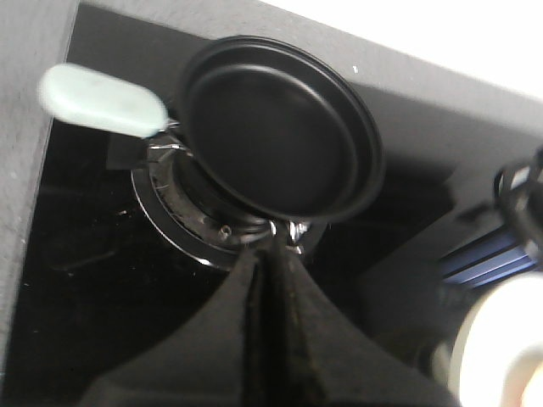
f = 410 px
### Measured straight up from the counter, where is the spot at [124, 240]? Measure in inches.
It's 0.0 in up.

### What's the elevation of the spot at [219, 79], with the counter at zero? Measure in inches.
Its height is 2.6 in.

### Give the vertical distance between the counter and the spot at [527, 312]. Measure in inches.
Its height is 2.8 in.

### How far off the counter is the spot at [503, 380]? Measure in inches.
Its height is 2.1 in.

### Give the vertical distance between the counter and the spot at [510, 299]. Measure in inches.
Its height is 2.9 in.

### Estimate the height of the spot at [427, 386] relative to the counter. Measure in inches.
It's 9.3 in up.

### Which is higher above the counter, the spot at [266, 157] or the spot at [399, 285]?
It's the spot at [266, 157].

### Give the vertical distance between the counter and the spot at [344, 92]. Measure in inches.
It's 3.3 in up.

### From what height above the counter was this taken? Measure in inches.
The camera is at 11.2 in.

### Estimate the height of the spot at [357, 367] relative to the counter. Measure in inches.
It's 9.0 in up.

